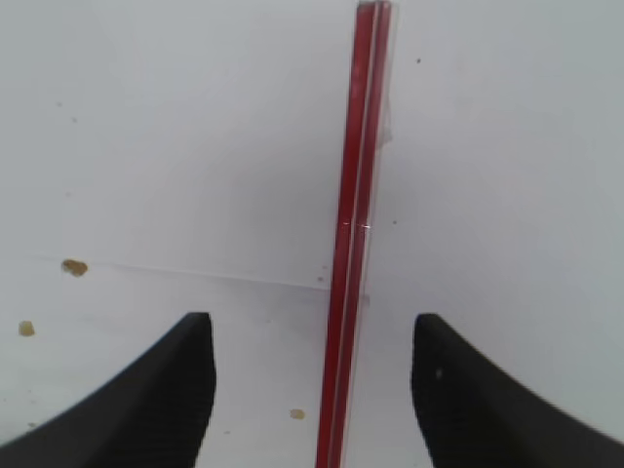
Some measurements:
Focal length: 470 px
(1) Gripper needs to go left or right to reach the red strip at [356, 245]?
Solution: Right for the red strip at [356, 245].
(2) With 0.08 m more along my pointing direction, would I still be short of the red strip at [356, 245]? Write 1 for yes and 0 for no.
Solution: 0
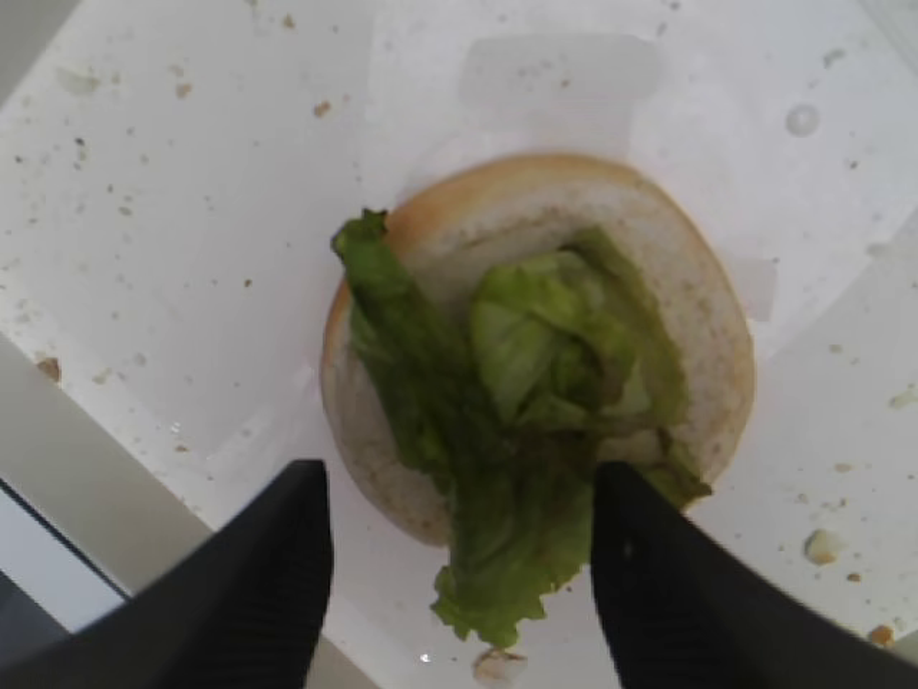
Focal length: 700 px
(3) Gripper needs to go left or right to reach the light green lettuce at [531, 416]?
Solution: Right for the light green lettuce at [531, 416].
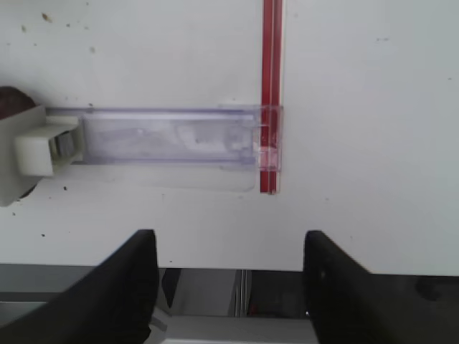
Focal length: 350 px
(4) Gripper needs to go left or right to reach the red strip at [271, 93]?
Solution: Right for the red strip at [271, 93].
